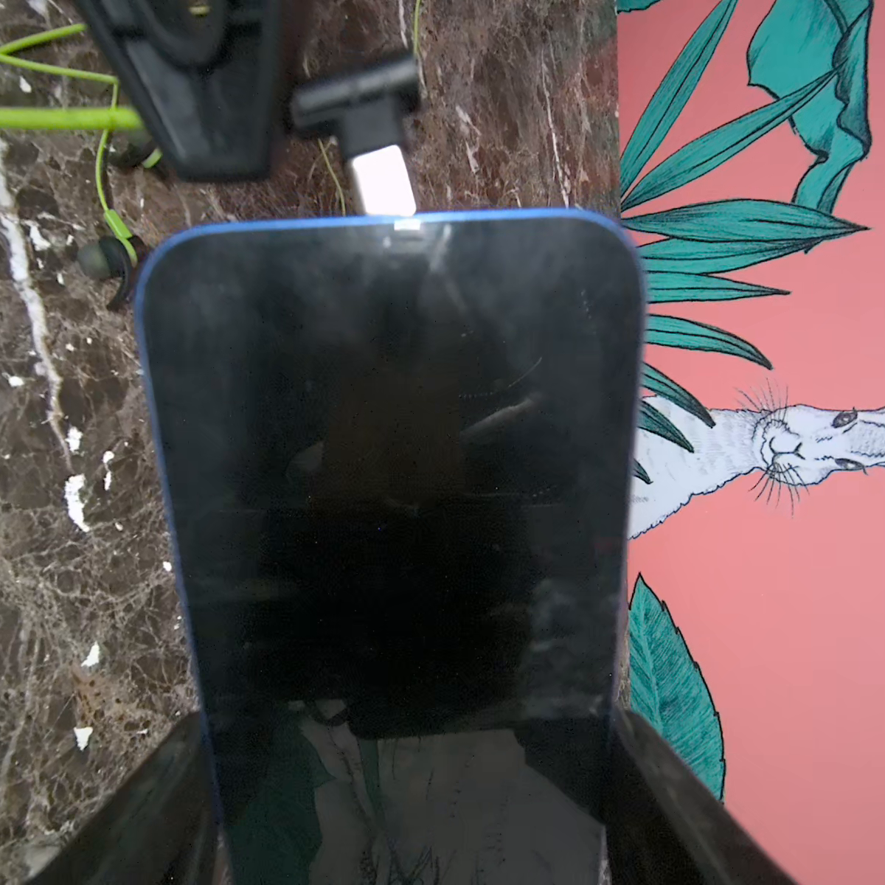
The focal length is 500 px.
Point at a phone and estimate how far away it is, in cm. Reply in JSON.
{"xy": [394, 376], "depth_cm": 6.9}
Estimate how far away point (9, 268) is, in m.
0.187
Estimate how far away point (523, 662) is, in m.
0.081
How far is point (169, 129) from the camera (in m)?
0.064
